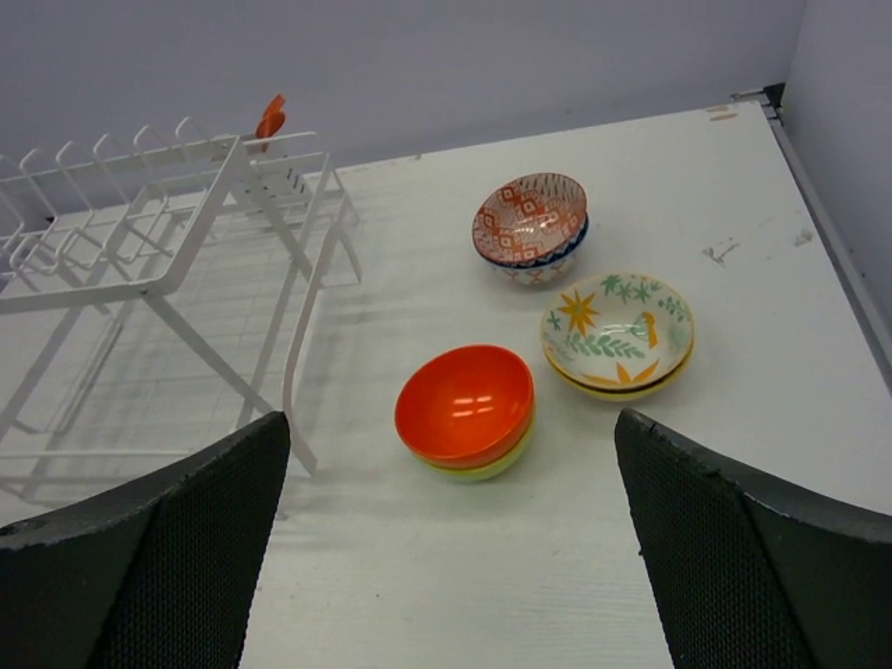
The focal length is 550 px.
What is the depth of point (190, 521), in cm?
9.3
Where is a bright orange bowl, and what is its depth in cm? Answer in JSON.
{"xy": [463, 403], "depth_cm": 46.1}
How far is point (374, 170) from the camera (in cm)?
78.2
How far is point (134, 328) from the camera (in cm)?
70.0
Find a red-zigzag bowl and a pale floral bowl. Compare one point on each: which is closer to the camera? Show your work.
Red-zigzag bowl: pixel (528, 219), depth ≈ 59.1 cm
Pale floral bowl: pixel (619, 328), depth ≈ 49.6 cm
Comparison: 49.6 < 59.1
Closer to the camera: pale floral bowl
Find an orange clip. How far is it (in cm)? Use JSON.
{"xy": [269, 116], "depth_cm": 63.2}
